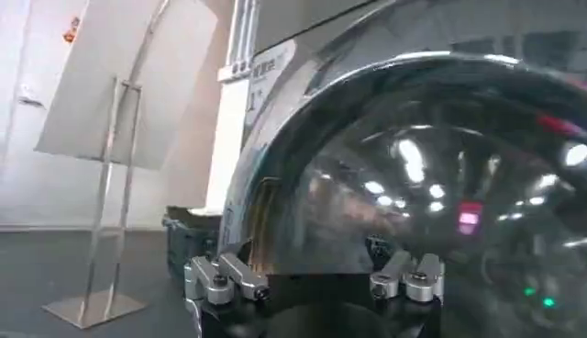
Question: Work out how far the point at (180, 301) is from the camera's viewpoint.
Answer: ~5.1 feet

